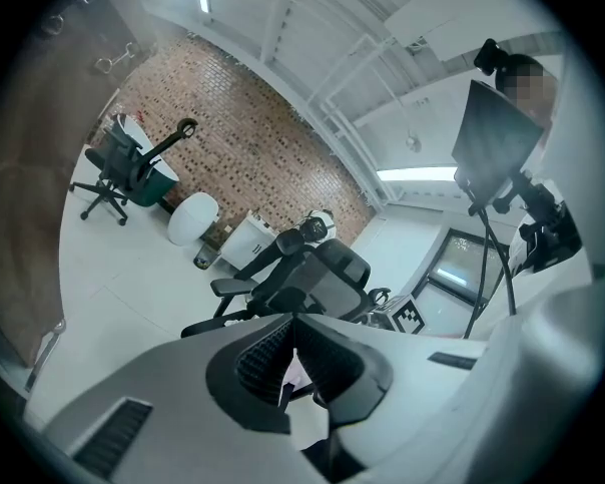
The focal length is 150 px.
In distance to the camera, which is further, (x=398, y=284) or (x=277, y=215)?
(x=277, y=215)

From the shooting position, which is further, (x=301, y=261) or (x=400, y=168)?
(x=400, y=168)

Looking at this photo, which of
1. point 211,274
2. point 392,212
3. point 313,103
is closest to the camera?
point 211,274

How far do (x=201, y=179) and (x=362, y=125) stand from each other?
234.7 centimetres

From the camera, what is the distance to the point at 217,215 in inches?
77.59

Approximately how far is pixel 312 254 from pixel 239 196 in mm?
1647

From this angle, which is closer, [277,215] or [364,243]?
[277,215]

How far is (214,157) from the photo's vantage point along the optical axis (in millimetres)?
1730

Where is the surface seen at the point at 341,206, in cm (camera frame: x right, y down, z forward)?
(69.7, -62.9, 262.6)

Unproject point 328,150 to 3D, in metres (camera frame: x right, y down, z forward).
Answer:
(0.434, -1.510, 2.240)

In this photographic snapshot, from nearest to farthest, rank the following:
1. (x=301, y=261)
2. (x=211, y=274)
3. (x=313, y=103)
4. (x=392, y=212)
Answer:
(x=301, y=261), (x=211, y=274), (x=313, y=103), (x=392, y=212)

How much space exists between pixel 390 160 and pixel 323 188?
120.4 centimetres

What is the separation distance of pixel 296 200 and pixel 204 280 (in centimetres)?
169.4

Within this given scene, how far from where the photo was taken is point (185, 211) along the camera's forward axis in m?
1.30

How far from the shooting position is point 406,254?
6.414 feet

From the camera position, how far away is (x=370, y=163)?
2124mm

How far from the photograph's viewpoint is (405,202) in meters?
2.37

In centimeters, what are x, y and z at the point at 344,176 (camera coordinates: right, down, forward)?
(73.9, -114.3, 247.2)

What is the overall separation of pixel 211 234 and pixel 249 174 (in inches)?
41.24

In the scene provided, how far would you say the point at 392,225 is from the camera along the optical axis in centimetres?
244.9

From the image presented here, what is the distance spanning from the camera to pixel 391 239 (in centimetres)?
229.8

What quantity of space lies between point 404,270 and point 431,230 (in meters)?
0.73

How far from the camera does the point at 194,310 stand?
98.6cm
